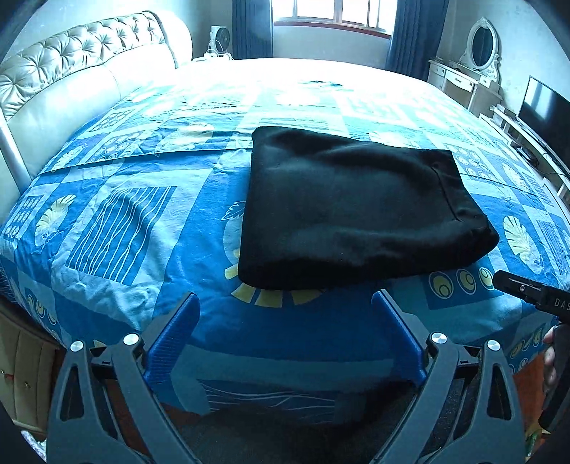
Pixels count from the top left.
Is the point at (303, 339) out past 24 cm from the camera? True or false?
false
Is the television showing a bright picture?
No, its screen is dark.
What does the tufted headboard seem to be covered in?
A shiny, leather-like material
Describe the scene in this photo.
This is a bedroom with a large bed under a blue patterned cover, and a black piece of clothing lies on it. Behind the bed are a window with dark blue curtains and a dressing table with an oval mirror. Gripper fingers with blue pads reach in from the bottom of the view.
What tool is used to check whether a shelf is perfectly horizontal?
A spirit level
